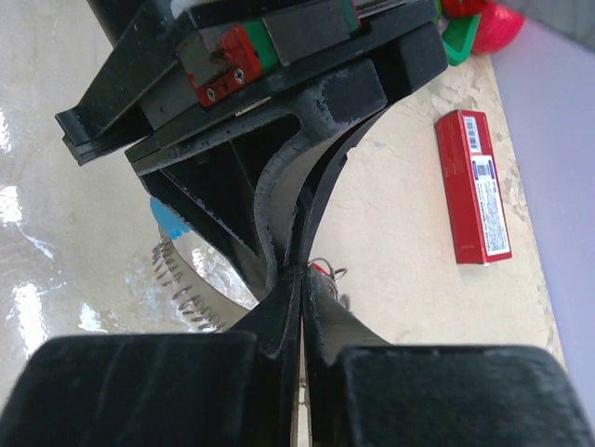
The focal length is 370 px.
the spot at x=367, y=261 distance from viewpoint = 41.1 centimeters
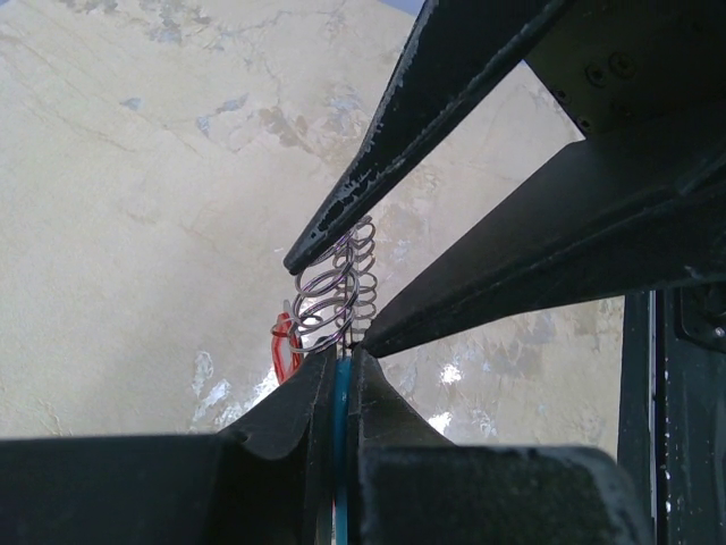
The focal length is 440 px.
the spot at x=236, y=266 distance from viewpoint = 36.6 centimeters
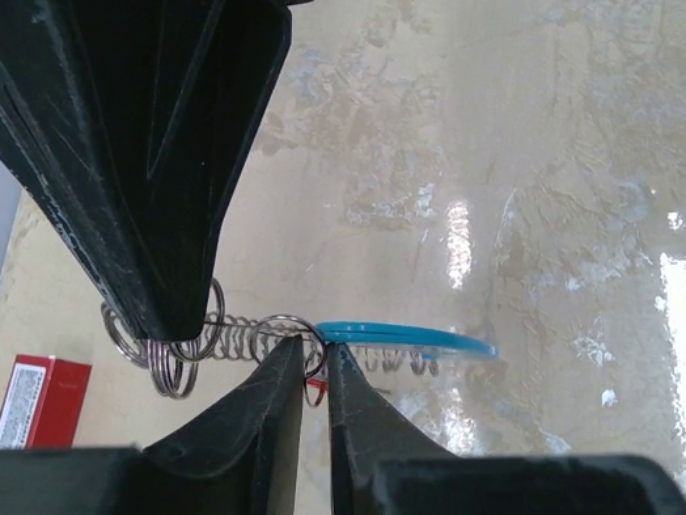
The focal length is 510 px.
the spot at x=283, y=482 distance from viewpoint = 10.4 centimeters
